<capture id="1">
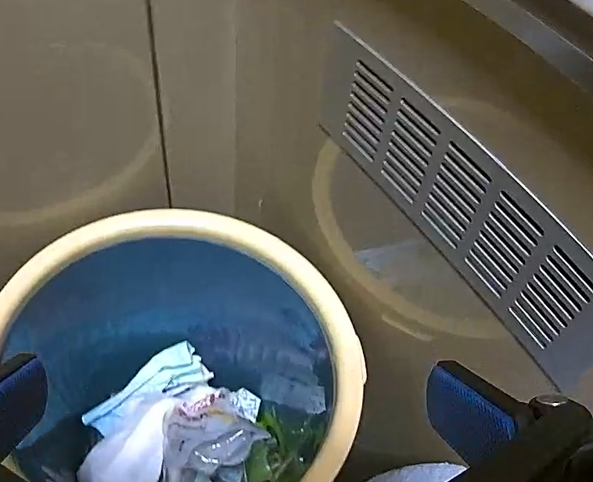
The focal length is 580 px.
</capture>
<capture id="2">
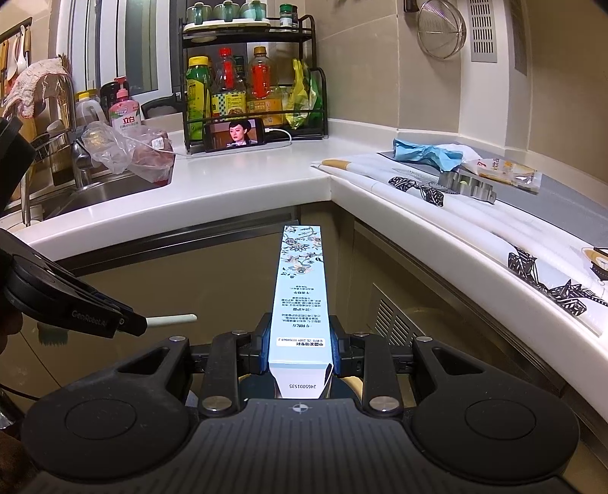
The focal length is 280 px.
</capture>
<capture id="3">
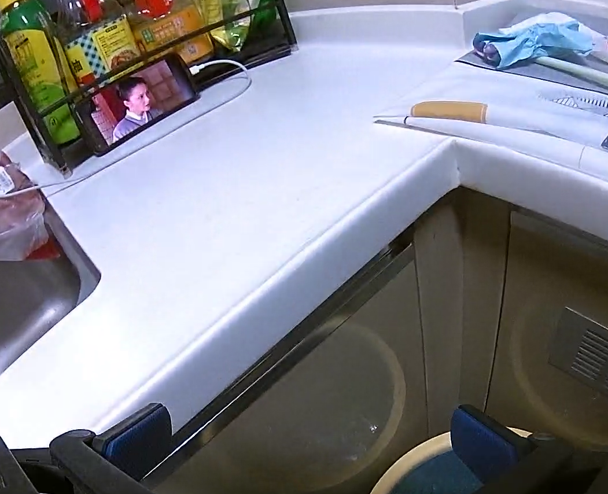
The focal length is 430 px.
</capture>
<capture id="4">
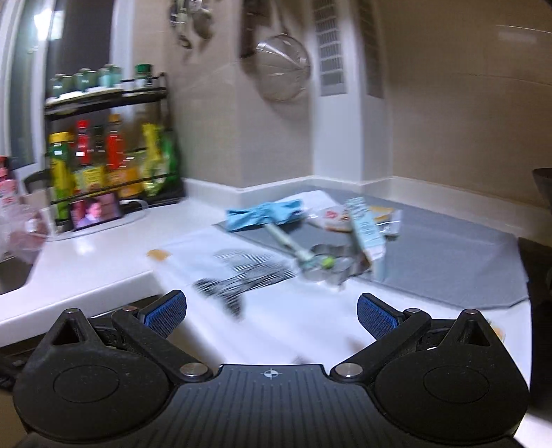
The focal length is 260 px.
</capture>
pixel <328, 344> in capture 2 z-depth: 118 mm
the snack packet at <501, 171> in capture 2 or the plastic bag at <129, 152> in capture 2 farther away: The plastic bag
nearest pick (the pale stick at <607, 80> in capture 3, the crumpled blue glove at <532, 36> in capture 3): The pale stick
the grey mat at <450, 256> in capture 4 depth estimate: 322 mm
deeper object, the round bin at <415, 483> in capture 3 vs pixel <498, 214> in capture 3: The round bin at <415, 483> in capture 3
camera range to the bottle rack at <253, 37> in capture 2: 703 mm
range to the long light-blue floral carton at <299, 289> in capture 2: 151 mm
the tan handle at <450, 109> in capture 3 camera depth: 305 mm
